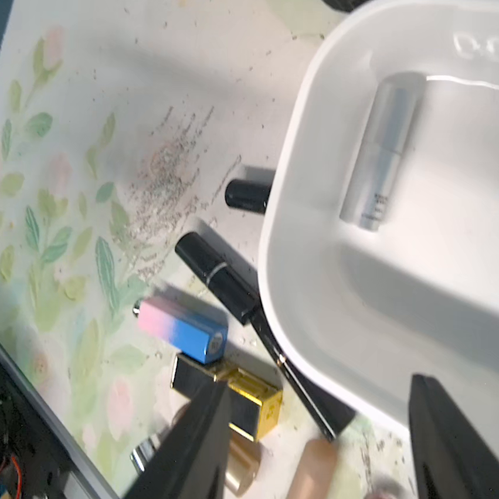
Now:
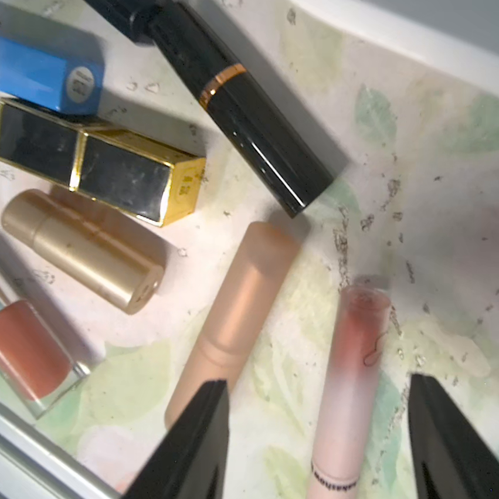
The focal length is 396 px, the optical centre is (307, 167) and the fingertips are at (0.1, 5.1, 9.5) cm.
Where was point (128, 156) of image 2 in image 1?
[238, 397]
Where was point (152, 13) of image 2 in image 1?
[253, 311]
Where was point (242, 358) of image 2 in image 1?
out of view
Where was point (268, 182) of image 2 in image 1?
[315, 420]
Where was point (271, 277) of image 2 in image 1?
[320, 483]
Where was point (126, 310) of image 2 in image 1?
[236, 494]
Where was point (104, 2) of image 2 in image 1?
[229, 304]
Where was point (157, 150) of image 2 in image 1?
[254, 388]
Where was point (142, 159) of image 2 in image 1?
[245, 399]
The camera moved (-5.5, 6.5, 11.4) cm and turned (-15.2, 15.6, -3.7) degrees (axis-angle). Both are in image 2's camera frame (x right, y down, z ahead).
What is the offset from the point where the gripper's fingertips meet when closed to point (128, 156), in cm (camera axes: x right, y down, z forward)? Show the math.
Match in image 1: (238, 397)
Lens distortion: small, but non-square pixels can throw off triangulation
Depth ≈ 14.2 cm
Right of the camera = (x - centre x) · depth / focal length = (128 - 307) · 14.2 / 396 = -6.4 cm
Down from the camera = (y - centre y) · depth / focal length = (156 - 167) · 14.2 / 396 = -0.4 cm
Offset = (right, down, depth) - fingertips = (-6.4, -0.4, 14.2) - (0.1, 5.1, 9.5) = (-6.5, -5.5, 4.7) cm
Would the fingertips close on that exact spot? no
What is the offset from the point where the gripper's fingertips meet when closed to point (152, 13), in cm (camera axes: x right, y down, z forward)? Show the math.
Match in image 1: (253, 311)
Lens distortion: small, but non-square pixels can throw off triangulation
Depth ≈ 14.2 cm
Right of the camera ≈ -5.6 cm
Down from the camera ≈ -5.2 cm
Offset = (right, down, depth) - fingertips = (-5.6, -5.2, 14.2) - (0.1, 5.1, 9.5) = (-5.7, -10.3, 4.7) cm
Would the fingertips close on that exact spot? no
